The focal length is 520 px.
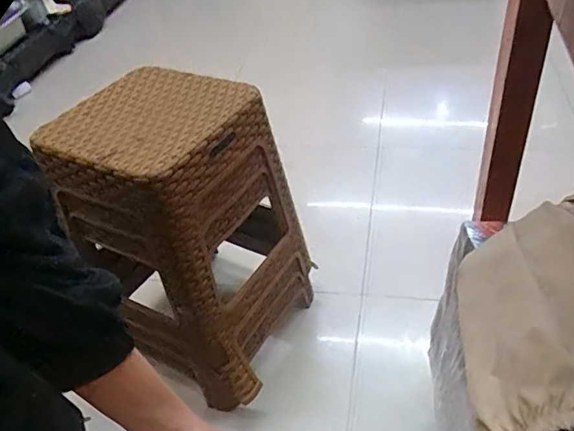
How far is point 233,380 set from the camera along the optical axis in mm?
922

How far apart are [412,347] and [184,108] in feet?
2.283

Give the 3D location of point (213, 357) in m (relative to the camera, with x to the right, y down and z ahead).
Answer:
(-0.131, 0.253, 0.918)

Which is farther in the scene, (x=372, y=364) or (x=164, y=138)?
(x=372, y=364)

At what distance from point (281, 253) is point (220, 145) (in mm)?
328

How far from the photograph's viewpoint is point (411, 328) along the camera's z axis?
1.129m

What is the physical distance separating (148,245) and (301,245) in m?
0.373

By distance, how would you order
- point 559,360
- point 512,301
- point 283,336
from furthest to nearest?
1. point 283,336
2. point 512,301
3. point 559,360

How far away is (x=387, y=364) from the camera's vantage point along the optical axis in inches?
44.80

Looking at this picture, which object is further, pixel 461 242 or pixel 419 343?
pixel 419 343

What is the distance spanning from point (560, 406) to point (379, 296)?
810 mm

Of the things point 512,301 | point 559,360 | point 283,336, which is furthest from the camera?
point 283,336

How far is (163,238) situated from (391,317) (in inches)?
23.39

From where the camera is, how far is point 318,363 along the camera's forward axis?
1.166m

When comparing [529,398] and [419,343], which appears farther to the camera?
[419,343]

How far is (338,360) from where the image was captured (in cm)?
116.7

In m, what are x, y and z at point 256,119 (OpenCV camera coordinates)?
(-0.050, -0.159, 0.860)

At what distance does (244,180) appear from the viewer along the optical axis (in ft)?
2.798

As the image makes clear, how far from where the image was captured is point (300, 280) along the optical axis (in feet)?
3.649

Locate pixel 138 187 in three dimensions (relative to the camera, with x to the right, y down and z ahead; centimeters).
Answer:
(-20.8, -4.0, 73.2)

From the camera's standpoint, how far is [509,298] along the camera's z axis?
459 mm

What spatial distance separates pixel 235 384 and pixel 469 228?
0.526 metres

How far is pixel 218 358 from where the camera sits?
0.918m
